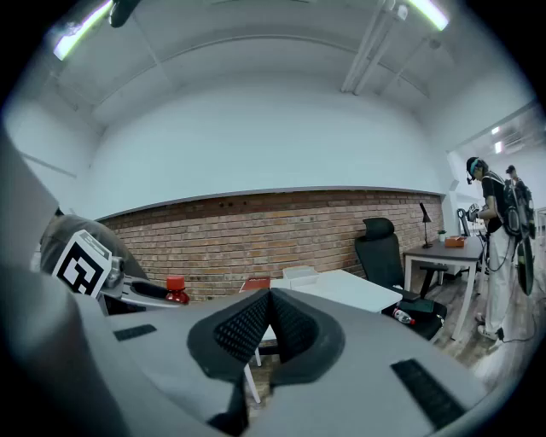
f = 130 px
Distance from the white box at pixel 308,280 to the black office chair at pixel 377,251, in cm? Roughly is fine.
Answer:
It's about 61 cm.
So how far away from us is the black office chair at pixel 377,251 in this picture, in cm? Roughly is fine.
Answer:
I'd estimate 81 cm.
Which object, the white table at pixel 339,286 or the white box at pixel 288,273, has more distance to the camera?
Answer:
The white box, by depth.
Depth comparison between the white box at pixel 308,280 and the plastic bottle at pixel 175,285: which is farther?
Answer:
Farther: the white box
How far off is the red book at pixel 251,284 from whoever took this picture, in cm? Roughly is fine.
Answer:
Estimated at 77 cm.
